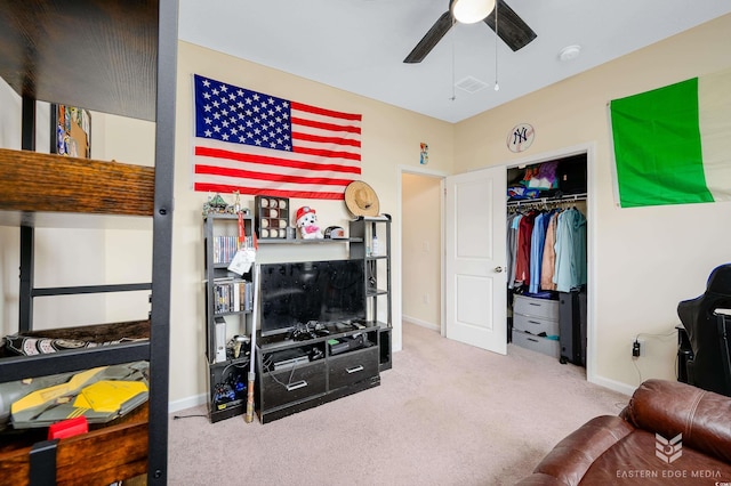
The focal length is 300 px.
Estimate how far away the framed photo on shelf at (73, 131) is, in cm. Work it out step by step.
Edges: (70, 106), (70, 156)
True size ≈ 23.6 cm
Apparent size = 156 − 106 = 50 px
Distance from the camera = focal length × true size ÷ apparent size = 300 × 23.6 ÷ 50 = 141.6 cm
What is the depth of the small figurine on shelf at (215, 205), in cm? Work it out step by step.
Edges: (203, 204), (228, 204)
True size ≈ 19.1 cm
Apparent size = 228 − 203 = 25 px
Distance from the camera = focal length × true size ÷ apparent size = 300 × 19.1 ÷ 25 = 229.2 cm
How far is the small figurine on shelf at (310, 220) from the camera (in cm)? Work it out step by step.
Edges: (303, 206), (312, 239)
True size ≈ 30.5 cm
Apparent size = √((312 − 303)² + (239 − 206)²) = 34 px
Distance from the camera = focal length × true size ÷ apparent size = 300 × 30.5 ÷ 34 = 269.1 cm
